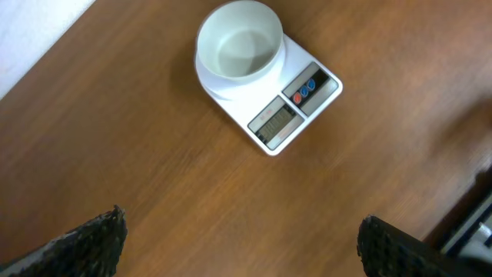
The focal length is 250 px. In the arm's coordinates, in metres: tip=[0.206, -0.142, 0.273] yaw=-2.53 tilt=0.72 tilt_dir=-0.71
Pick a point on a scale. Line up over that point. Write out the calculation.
Scale: pixel (274, 104)
Going straight down, the gripper lands at: (287, 206)
Offset right in the image ≈ -0.013 m
Offset up in the image ≈ 0.150 m
Image right, in the arm's axes = (cos(yaw), sin(yaw)) = (cos(-2.53), sin(-2.53)) = (-0.819, -0.574)
Image up, in the arm's axes = (-sin(yaw), cos(yaw)) = (0.574, -0.819)
Move = offset right · image right + offset up · image up = -0.013 · (-0.819, -0.574) + 0.150 · (0.574, -0.819) = (0.097, -0.115) m
Target = tip + move = (0.206, -0.142) + (0.097, -0.115) = (0.303, -0.257) m
Length of the move = √(0.097² + (-0.115)²) = 0.150 m
Lined up already (within 0.02 m)? 0.150 ≥ 0.02, so no
